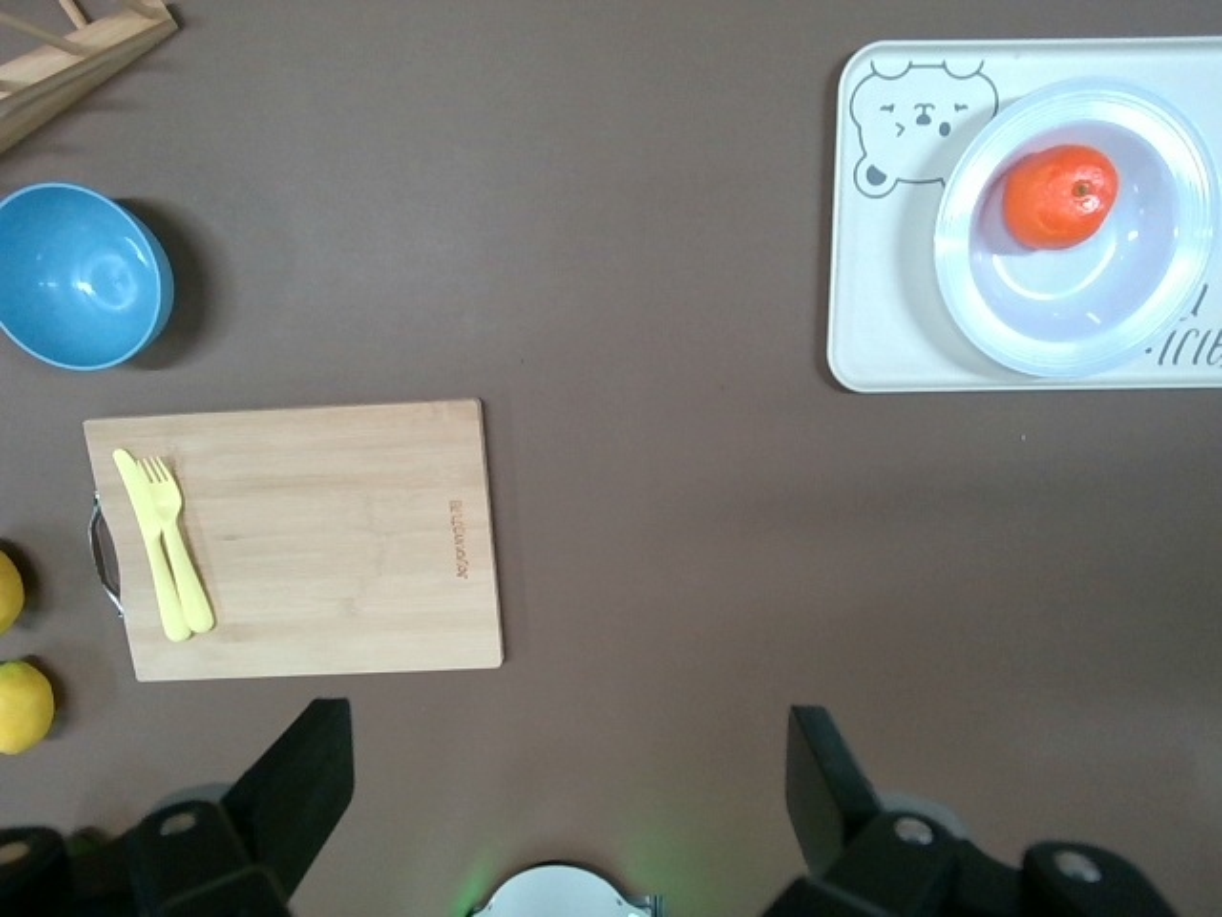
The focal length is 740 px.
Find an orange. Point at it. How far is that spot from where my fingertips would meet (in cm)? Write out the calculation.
Where the fingertips would meet: pixel (570, 746), depth ≈ 16.4 cm
Orange: pixel (1062, 197), depth ≈ 53.4 cm
Forward = object depth − fingertip depth = 53.4 − 16.4 = 37.0 cm
Right of the fingertips ≈ 33.5 cm
Down from the fingertips ≈ -25.8 cm
Distance = √(forward² + right² + down²) = √(37.0² + 33.5² + (-25.8)²) = 56.2 cm
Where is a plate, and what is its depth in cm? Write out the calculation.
Pixel: (1146, 304)
Edge pixels: (980, 132), (1172, 324)
Size in the image = √((1172 − 980)² + (324 − 132)²) = 272 px
Real size ≈ 22.7 cm
Depth = focal length × real size / size in the image = 740 × 22.7 / 272 = 61.8 cm
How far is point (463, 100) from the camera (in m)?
0.570
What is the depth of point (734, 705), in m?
0.680
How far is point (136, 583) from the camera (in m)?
0.638
